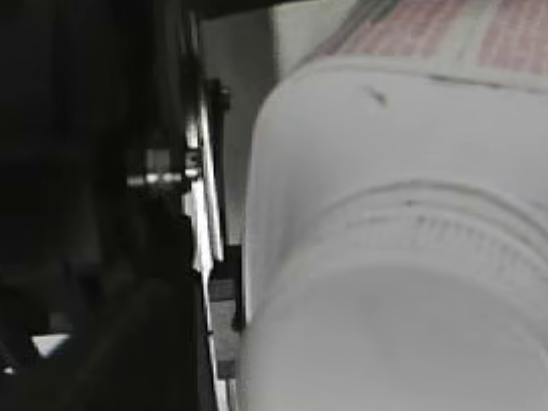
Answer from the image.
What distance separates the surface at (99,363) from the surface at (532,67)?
66 millimeters.

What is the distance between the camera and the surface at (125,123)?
164 millimeters.

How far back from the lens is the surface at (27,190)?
157 millimeters.

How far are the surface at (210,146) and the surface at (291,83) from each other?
62 millimeters.

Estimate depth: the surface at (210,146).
190 millimeters.

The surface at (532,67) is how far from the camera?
127 millimeters.

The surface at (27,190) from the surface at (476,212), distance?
75 millimeters.

